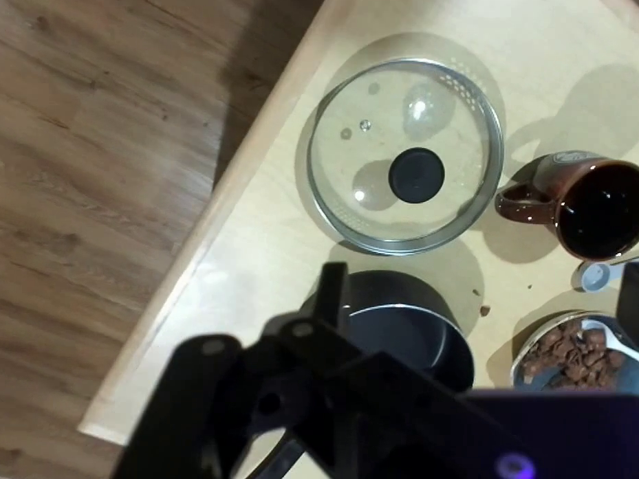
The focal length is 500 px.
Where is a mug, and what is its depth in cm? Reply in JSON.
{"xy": [587, 196], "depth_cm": 53.1}
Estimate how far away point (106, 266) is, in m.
1.386
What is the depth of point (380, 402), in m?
0.085
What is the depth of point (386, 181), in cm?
56.6
